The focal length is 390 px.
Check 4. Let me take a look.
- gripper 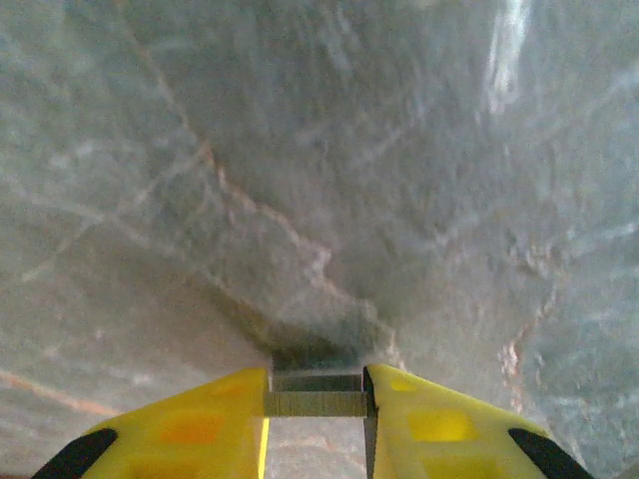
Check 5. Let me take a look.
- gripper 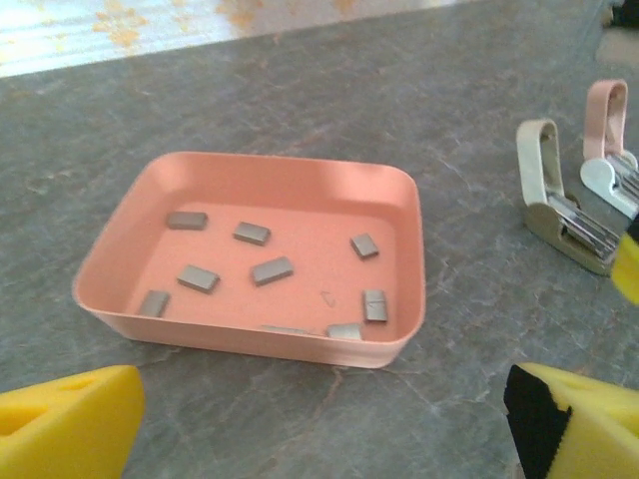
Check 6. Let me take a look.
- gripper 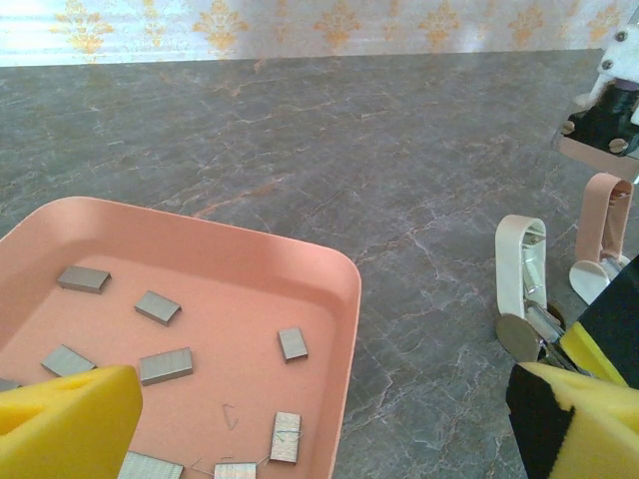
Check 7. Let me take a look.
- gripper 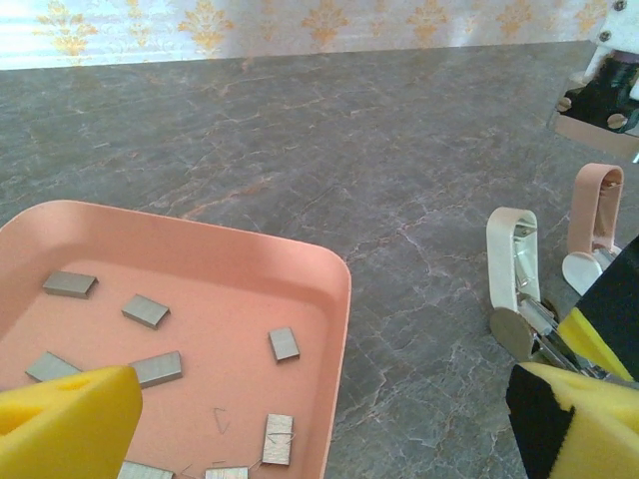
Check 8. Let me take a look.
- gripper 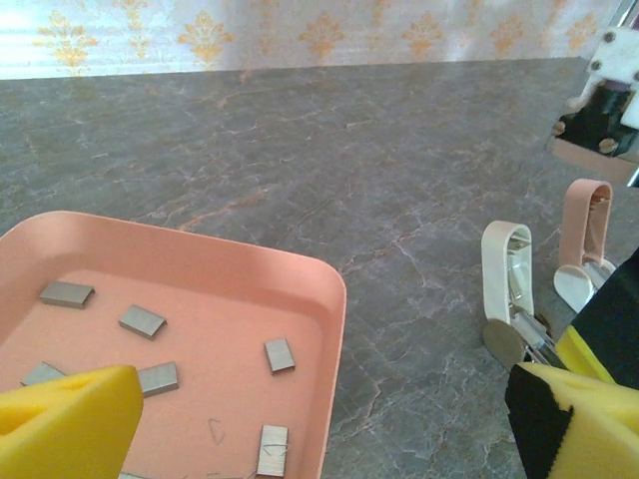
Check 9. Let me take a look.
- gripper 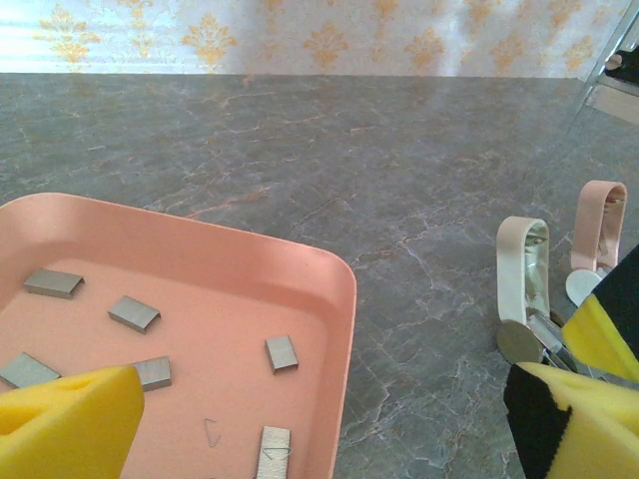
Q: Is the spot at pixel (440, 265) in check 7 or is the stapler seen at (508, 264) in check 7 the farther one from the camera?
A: the spot at pixel (440, 265) in check 7
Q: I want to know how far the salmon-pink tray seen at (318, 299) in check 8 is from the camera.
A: 222 mm
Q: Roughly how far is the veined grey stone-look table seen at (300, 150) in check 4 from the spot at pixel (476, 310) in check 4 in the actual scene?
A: 52 mm
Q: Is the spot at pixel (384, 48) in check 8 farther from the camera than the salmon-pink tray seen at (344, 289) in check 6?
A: yes
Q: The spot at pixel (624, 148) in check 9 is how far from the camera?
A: 455 mm
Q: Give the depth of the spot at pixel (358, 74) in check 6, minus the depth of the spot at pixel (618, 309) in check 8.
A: 324 mm
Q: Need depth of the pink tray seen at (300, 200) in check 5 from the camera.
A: 288 mm
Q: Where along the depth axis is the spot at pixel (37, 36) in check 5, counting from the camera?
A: 436 mm
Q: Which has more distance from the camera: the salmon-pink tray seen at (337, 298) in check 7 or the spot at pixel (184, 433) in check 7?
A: the salmon-pink tray seen at (337, 298) in check 7
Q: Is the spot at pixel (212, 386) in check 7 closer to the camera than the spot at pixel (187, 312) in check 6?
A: yes
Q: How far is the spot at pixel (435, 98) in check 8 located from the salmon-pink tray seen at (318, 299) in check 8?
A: 356 mm
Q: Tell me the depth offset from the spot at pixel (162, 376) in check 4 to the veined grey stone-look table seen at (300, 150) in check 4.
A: -45 mm
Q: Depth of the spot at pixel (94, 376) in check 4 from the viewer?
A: 95 mm
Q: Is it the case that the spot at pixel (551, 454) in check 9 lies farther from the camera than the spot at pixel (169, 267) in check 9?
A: no
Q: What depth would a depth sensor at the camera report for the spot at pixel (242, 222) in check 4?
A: 60 mm
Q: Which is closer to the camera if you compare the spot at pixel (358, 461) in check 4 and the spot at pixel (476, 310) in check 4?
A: the spot at pixel (476, 310) in check 4
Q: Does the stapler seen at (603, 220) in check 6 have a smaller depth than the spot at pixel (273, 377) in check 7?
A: no
